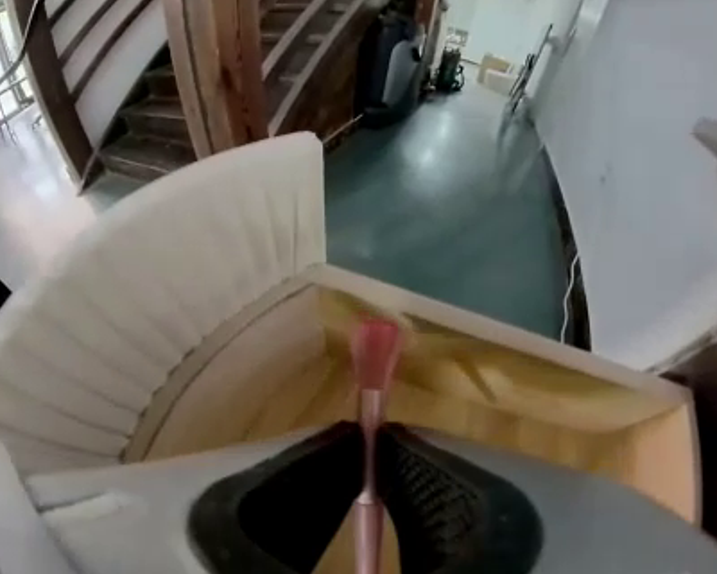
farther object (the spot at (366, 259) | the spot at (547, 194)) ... spot at (547, 194)
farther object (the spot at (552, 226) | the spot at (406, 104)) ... spot at (406, 104)
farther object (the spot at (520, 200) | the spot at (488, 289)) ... spot at (520, 200)
